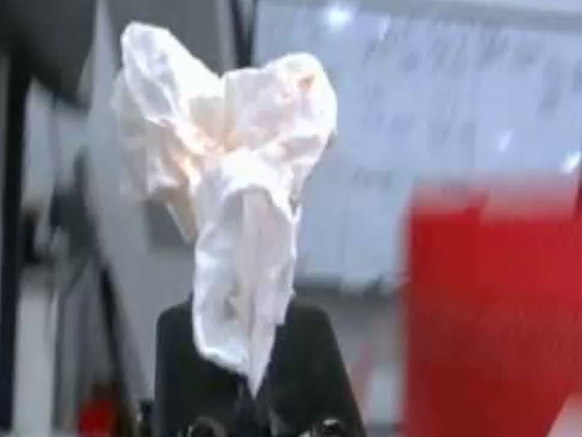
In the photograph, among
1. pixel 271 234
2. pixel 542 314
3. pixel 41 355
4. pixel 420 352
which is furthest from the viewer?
pixel 41 355

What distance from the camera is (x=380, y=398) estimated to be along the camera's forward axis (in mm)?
3095

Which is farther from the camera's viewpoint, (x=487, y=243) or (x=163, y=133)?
(x=487, y=243)

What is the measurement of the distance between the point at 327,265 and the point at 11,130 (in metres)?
1.83

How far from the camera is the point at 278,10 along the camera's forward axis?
8.861 ft

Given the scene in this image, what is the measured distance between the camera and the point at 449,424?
6.35 inches

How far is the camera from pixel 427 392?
169 mm

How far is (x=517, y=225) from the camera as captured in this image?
0.14m

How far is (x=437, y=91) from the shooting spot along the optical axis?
2875 millimetres

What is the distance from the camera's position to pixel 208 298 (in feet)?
0.36

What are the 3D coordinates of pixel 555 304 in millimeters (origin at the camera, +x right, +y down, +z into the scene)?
(54, 14, 135)

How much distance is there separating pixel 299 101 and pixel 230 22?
4.872ft

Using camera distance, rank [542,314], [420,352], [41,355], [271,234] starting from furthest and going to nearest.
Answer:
[41,355], [420,352], [542,314], [271,234]

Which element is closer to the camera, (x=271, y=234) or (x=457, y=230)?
(x=271, y=234)

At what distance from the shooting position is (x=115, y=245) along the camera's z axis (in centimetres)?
279.5

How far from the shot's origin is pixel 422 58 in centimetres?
284.6

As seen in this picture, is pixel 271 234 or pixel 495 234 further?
pixel 495 234

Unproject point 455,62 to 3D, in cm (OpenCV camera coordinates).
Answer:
(71.1, -51.0, 287.5)

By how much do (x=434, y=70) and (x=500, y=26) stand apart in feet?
1.02

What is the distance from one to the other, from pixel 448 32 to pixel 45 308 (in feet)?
6.58

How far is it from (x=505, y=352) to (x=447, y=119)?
112.05 inches

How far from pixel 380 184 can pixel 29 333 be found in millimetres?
1732

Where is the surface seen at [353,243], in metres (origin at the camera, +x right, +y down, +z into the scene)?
(0.280, 0.096, 2.858)
